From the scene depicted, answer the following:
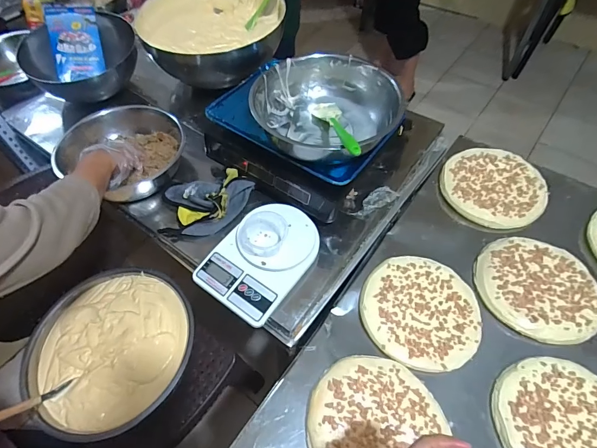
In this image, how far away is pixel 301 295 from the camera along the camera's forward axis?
61.3 cm

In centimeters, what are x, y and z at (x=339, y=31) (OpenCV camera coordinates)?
(26.0, -126.8, 244.2)

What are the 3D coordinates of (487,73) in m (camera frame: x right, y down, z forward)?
(1.044, -0.839, 2.157)

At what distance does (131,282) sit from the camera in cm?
87.2

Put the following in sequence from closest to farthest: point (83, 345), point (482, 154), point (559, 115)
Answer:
1. point (83, 345)
2. point (482, 154)
3. point (559, 115)

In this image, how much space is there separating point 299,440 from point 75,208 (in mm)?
468

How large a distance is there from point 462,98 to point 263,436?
2.05m

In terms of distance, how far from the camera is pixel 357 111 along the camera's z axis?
72.2 centimetres

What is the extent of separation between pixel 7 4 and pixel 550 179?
178.2cm

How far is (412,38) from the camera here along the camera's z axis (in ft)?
6.08

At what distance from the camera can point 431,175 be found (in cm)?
85.1

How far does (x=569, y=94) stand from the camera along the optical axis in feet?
6.85

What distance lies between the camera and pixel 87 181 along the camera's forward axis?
530 millimetres

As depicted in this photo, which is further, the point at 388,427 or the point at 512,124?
the point at 512,124

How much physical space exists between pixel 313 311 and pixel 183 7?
842 mm

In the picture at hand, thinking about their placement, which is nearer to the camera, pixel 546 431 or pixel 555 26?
pixel 546 431

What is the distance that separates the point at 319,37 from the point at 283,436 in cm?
253.3

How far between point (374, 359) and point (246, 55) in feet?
2.24

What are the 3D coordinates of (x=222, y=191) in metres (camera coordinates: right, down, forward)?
(-0.145, -0.061, 0.673)

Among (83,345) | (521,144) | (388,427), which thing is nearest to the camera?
(388,427)

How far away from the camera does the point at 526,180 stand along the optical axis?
32.38 inches

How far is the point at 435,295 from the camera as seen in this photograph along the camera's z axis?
683 millimetres

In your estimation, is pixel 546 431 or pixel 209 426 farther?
pixel 209 426
